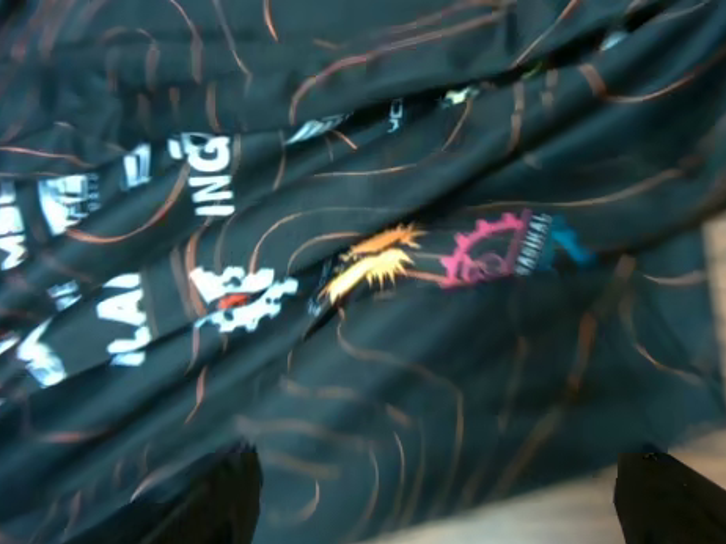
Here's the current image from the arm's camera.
[INFO] gripper lateral delta to the black garment seen at (x=373, y=280): Left by 0.022 metres
[INFO] the black garment seen at (x=373, y=280) along-axis offset from fingertips: 0.087 metres
